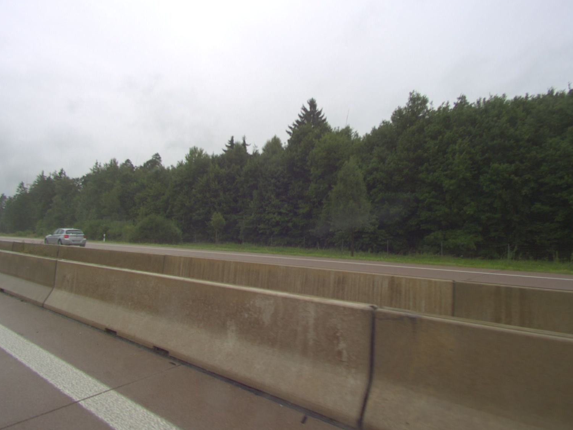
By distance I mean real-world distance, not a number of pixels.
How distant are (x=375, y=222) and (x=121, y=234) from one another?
38.3 metres

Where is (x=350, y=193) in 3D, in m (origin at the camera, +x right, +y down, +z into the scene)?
(5.73, -1.88, 34.87)

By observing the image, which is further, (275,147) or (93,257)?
(275,147)

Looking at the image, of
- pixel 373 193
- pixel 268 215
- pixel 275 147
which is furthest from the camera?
pixel 275 147

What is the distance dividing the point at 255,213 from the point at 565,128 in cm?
3675

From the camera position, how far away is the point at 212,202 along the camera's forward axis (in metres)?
64.0

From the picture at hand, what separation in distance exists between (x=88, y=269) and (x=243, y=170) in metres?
52.3

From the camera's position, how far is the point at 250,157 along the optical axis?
239 ft

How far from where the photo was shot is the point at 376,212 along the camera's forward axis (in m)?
43.9

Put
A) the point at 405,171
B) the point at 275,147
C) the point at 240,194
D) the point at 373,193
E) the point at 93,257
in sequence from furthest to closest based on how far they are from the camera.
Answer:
the point at 275,147
the point at 240,194
the point at 405,171
the point at 373,193
the point at 93,257

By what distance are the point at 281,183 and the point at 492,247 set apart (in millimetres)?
28026

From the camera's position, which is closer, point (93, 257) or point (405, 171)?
point (93, 257)

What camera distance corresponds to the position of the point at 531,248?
1510 inches

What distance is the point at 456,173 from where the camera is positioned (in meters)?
38.2

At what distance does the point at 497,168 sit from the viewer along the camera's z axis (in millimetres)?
36727

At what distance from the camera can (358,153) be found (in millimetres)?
49054

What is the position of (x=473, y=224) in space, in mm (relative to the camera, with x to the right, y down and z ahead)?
(18227, 879, 38474)

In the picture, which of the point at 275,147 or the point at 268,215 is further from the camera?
the point at 275,147

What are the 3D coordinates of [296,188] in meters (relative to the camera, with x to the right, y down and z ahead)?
(1.40, -3.67, 53.73)

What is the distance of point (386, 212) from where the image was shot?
143 ft

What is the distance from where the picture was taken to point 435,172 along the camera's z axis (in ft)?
134

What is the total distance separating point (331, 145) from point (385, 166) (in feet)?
27.3

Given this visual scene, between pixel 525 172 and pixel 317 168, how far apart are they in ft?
78.3
